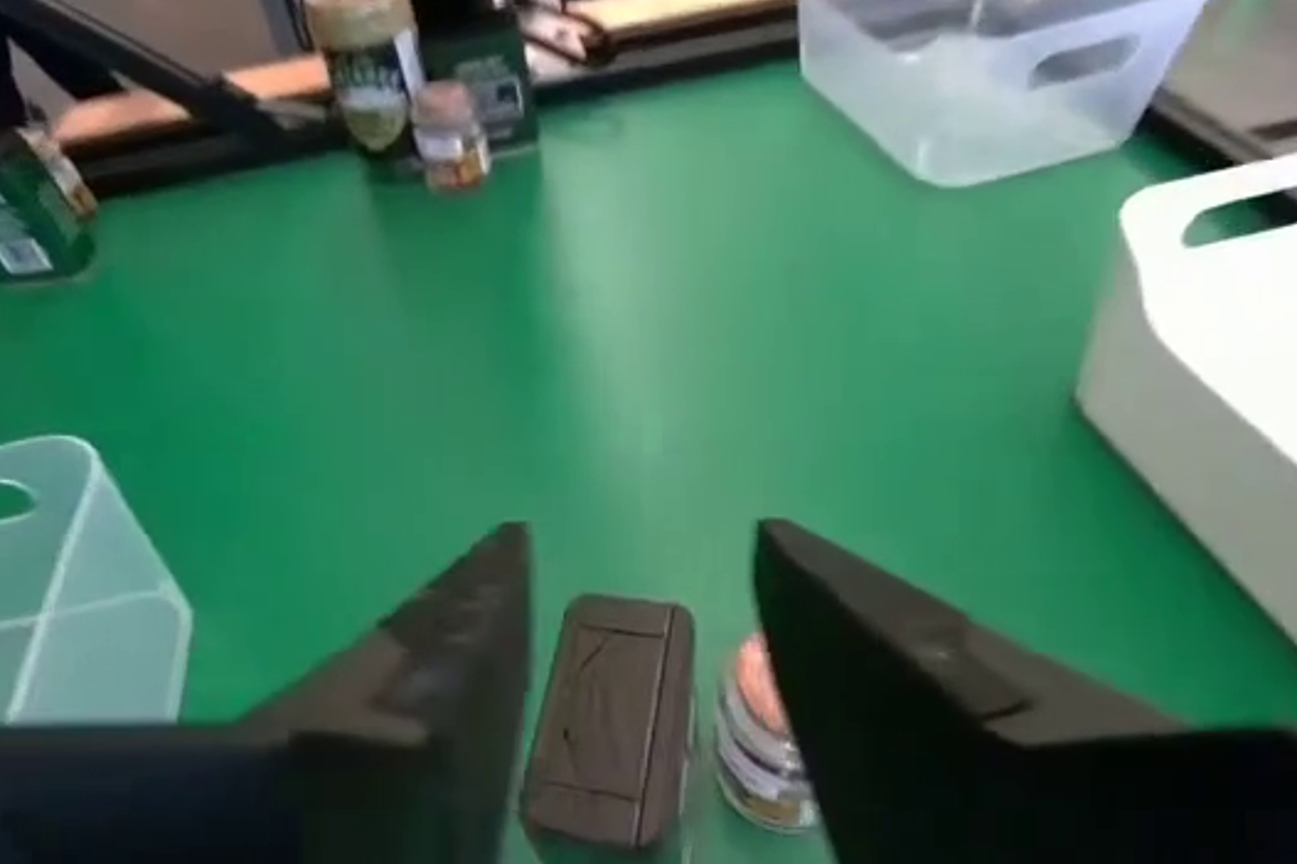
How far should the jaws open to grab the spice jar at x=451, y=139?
around 40 mm
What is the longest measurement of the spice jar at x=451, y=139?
around 59 mm
